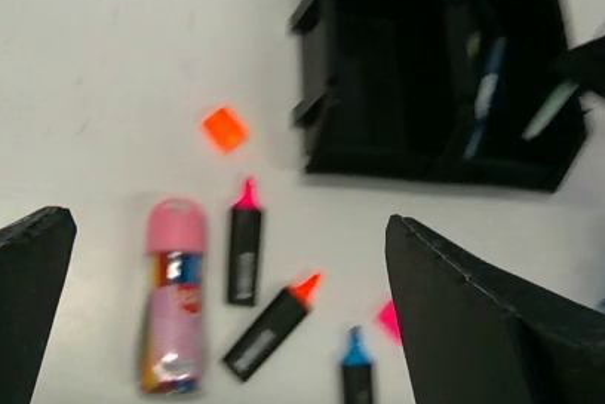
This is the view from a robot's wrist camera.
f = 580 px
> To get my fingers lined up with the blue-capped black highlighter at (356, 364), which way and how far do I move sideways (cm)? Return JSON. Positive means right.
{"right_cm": 8.5}
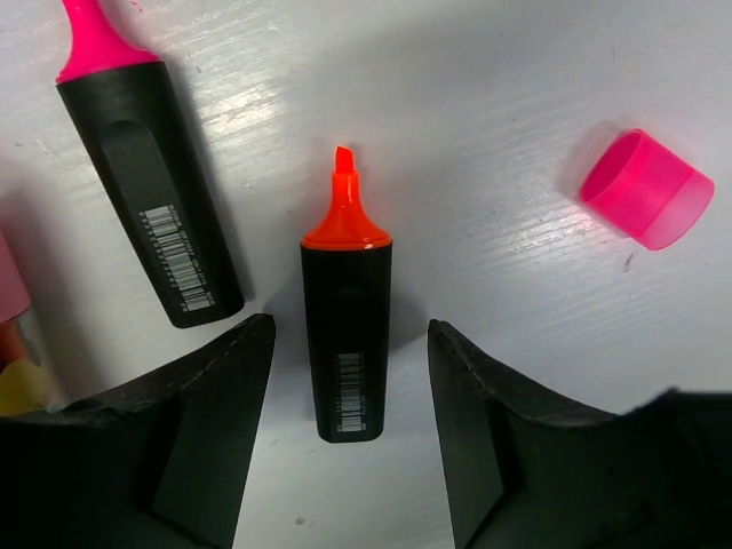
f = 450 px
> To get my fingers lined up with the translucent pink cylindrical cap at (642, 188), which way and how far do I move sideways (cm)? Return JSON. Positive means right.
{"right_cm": 8.8}
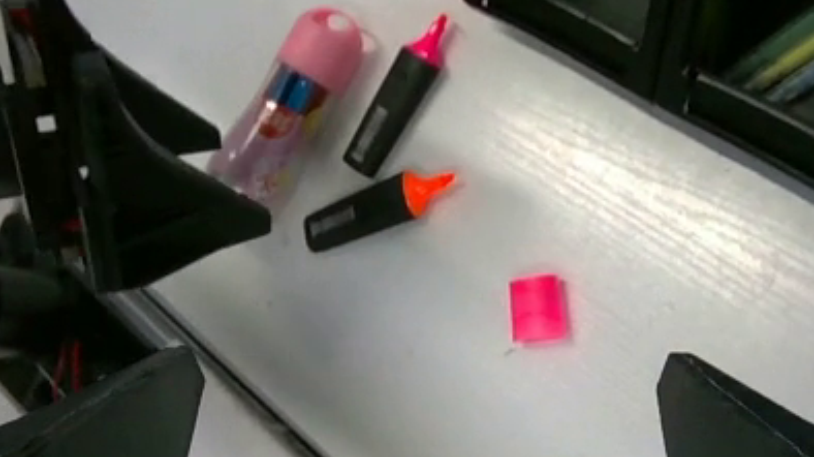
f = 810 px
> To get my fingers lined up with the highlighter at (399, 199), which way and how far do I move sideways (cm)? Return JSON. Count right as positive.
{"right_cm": -2.6}
